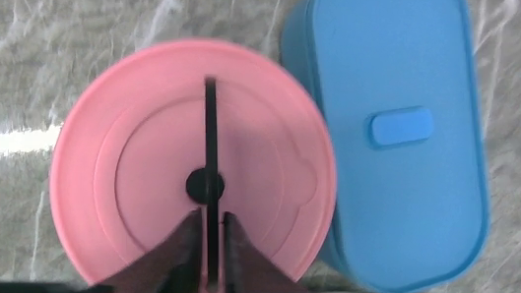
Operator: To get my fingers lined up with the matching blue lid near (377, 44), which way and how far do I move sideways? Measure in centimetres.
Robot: Right: 8.6 centimetres
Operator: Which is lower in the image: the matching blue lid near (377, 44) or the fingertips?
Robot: The fingertips
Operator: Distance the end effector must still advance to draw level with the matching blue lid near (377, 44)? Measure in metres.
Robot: 0.108 metres
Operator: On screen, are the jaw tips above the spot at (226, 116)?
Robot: No
